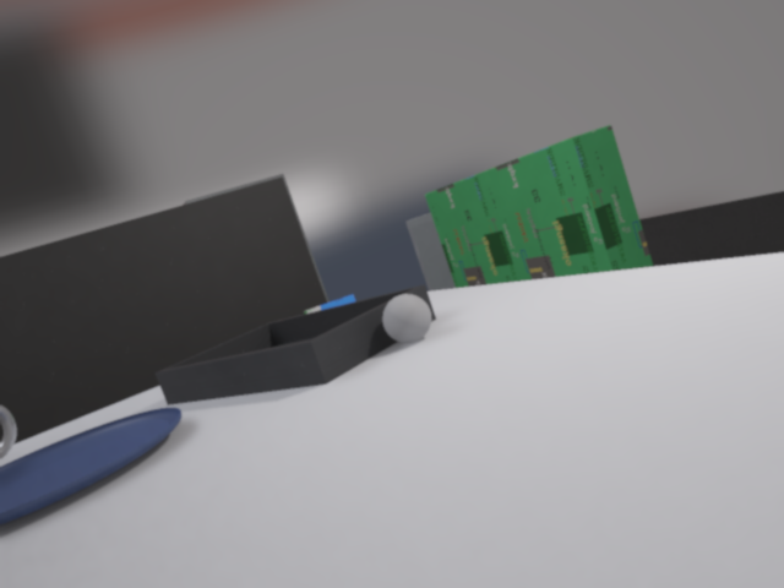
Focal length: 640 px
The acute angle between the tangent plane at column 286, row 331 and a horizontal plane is 90°.
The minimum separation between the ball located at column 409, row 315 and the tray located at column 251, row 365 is 0.005 metres.
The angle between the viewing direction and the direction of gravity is 84°.
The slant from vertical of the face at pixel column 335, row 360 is 0°.
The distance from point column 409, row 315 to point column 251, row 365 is 0.138 metres.
